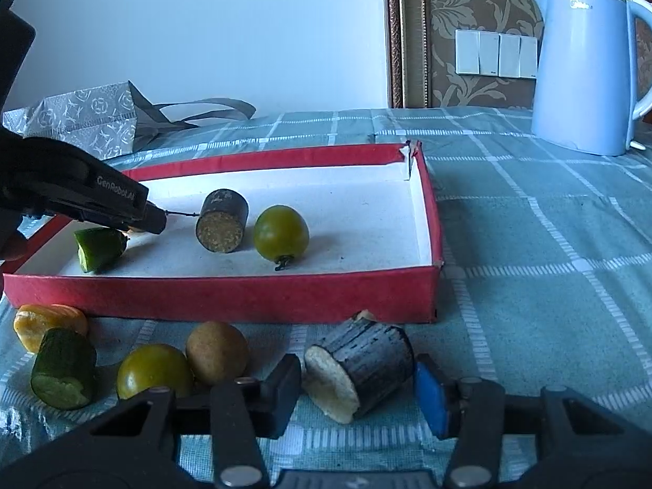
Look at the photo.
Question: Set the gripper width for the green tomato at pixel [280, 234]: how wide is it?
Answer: 3.4 cm

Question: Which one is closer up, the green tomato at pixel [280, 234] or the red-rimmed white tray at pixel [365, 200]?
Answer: The green tomato

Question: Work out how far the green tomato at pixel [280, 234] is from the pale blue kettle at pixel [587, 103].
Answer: 43.1 cm

